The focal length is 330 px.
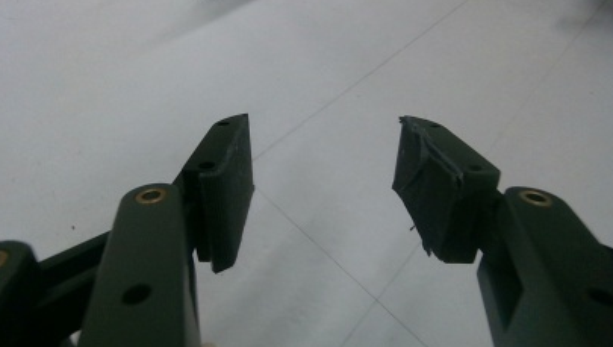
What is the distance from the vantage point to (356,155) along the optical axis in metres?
0.189

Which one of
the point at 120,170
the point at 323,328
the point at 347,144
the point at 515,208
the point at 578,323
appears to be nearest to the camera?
the point at 578,323

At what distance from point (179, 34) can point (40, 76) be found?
88 mm

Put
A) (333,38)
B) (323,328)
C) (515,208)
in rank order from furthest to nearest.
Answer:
(333,38) → (323,328) → (515,208)

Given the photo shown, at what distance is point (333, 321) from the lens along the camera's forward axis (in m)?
0.141

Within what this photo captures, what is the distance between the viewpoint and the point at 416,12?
10.95 inches

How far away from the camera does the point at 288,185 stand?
0.174m

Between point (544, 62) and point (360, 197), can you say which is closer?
point (360, 197)

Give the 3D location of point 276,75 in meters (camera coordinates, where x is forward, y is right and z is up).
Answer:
(0.218, -0.020, 0.066)

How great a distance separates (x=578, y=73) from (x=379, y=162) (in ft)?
0.670

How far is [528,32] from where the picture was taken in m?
0.286

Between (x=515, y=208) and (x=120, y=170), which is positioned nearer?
(x=515, y=208)

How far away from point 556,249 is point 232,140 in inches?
3.18

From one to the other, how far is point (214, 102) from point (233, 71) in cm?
3.0

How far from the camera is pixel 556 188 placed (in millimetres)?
196

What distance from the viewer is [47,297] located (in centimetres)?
6.3

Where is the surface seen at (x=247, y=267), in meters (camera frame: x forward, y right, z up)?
(0.149, -0.027, -0.042)

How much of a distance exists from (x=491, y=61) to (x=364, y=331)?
0.225 metres

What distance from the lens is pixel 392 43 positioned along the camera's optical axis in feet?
0.823

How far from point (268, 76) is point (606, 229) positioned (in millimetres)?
217

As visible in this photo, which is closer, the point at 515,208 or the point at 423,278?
the point at 515,208

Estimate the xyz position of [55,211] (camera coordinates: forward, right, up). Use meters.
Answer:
(0.151, -0.117, -0.018)

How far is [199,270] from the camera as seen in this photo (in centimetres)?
14.5
